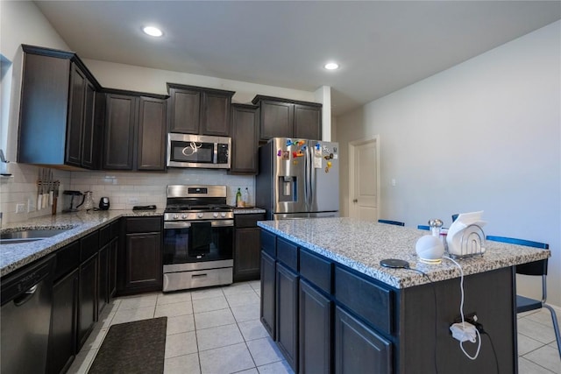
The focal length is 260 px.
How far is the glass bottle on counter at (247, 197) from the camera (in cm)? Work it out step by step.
Opposite edges: (247, 187), (247, 207)
Physical size ~ 30.5 cm
Apparent size = 207 - 187 = 20 px
Depth = focal length * physical size / apparent size = 260 * 30.5 / 20 = 396.5 cm
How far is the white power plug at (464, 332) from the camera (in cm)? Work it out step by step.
Opposite edges: (449, 330), (477, 330)
Physical size ~ 9.9 cm
Apparent size = 477 - 449 = 28 px
Depth = focal length * physical size / apparent size = 260 * 9.9 / 28 = 91.9 cm
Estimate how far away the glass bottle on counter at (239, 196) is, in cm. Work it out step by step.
Opposite edges: (238, 187), (238, 207)
Physical size ~ 29.0 cm
Apparent size = 207 - 187 = 20 px
Depth = focal length * physical size / apparent size = 260 * 29.0 / 20 = 377.0 cm
